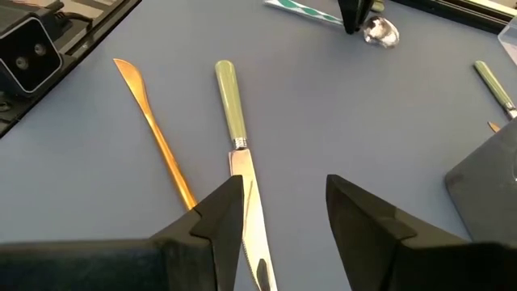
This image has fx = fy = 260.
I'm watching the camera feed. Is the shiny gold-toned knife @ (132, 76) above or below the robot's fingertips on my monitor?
In the picture, the shiny gold-toned knife @ (132, 76) is above the robot's fingertips.
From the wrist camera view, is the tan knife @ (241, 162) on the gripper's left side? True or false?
True
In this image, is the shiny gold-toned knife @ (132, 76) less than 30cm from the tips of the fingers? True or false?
True
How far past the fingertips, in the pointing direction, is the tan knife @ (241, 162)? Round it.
0.10m from the fingertips.
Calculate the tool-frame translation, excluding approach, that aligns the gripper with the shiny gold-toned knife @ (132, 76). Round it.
It's 0.13m to the left and 0.03m up.
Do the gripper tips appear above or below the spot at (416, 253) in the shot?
The gripper tips appear above the spot at (416, 253) in the shot.
